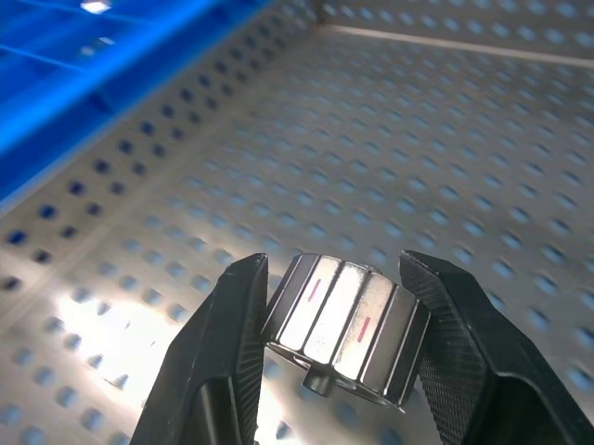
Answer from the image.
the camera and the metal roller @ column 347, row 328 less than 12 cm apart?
Yes
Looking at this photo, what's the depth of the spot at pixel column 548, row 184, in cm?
Approx. 18.2 cm
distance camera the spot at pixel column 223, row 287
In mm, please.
Approx. 85 mm
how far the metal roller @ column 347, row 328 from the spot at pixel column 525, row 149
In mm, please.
Approx. 179 mm
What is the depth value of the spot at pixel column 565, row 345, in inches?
Approx. 5.4 in
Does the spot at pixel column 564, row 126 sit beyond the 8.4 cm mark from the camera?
Yes
